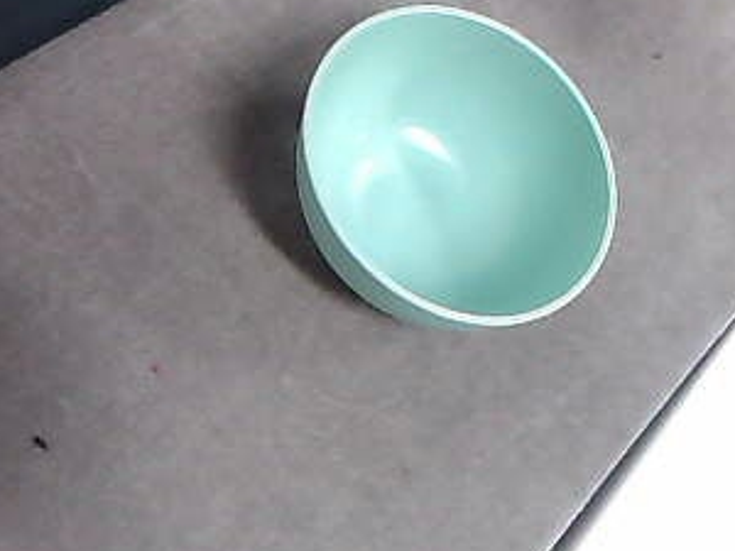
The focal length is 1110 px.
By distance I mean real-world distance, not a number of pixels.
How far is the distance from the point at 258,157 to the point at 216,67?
3.8cm

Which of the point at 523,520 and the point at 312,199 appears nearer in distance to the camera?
the point at 312,199

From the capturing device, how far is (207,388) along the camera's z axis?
0.38m

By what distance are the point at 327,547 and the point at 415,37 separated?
0.19 metres

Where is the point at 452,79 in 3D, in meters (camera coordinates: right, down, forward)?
(0.033, -0.076, 0.433)

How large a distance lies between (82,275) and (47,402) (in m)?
0.04

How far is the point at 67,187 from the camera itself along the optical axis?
0.39 meters

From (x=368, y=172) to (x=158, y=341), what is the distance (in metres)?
0.11

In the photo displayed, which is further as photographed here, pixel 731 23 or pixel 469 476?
pixel 731 23

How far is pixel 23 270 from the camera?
375 mm

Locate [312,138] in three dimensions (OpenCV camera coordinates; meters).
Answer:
(-0.018, -0.046, 0.378)

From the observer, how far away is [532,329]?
0.44m

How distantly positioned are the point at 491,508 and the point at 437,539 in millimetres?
26

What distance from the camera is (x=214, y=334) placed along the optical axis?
1.283ft

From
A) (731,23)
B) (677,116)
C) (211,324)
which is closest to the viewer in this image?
(211,324)

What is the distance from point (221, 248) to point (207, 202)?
18mm

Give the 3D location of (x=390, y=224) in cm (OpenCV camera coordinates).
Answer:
(0.9, -2.0, 43.2)

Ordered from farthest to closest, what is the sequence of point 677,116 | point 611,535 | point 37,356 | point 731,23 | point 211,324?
point 731,23 → point 677,116 → point 611,535 → point 211,324 → point 37,356

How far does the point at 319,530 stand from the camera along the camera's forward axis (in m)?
0.38

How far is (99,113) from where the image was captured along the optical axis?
0.40m

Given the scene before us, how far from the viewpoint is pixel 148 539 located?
35.9 centimetres

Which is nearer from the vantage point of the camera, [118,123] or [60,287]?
[60,287]

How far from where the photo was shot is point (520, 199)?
43.7 centimetres
